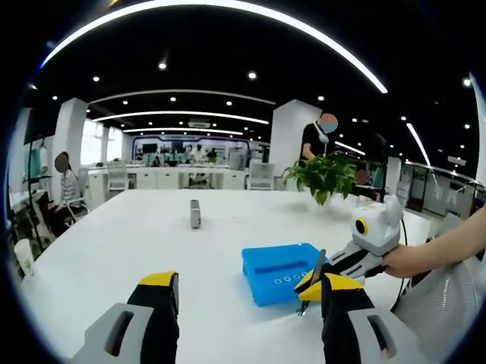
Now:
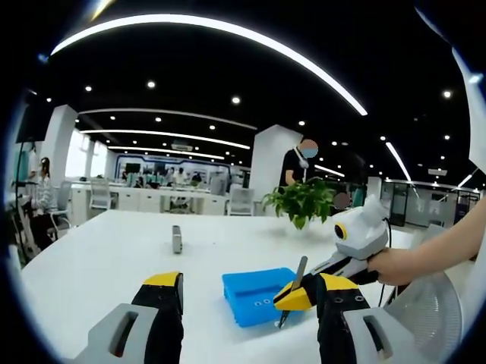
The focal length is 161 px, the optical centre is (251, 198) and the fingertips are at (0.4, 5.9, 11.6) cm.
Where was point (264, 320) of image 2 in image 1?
[284, 299]
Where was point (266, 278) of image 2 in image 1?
[287, 254]
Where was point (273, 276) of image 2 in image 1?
[294, 252]
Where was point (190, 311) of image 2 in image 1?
[207, 288]
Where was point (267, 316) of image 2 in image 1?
[287, 296]
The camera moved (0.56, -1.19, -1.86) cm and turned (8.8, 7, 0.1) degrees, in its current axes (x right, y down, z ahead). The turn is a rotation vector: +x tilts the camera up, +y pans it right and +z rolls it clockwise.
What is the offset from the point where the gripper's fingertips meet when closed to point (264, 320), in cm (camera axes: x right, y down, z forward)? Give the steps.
In image 1: (284, 299)
Lens distortion: too large to triangulate
Estimated depth: about 22.4 cm
Right of the camera: about 2.3 cm
Down from the camera: about 21.7 cm
From the fingertips = (right, down, depth) - fingertips = (2.3, 21.7, 22.4) - (0.4, 5.9, 11.6) = (1.9, 15.8, 10.8) cm
Between the fingers? no
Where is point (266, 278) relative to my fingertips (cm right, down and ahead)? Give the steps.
In image 1: (287, 254)
Lens distortion: small
Without the rotation = (287, 254) rotated by (-8.8, -7, -0.1) degrees = (269, 282)
Shift in y = 282 - 278 = 4 px, too small to triangulate
Estimated depth: about 34.0 cm
Right of the camera: about 3.5 cm
Down from the camera: about 18.8 cm
From the fingertips = (right, down, depth) - fingertips = (3.5, 18.8, 34.0) - (0.4, 5.9, 11.6) = (3.1, 12.9, 22.4) cm
Between the fingers? no
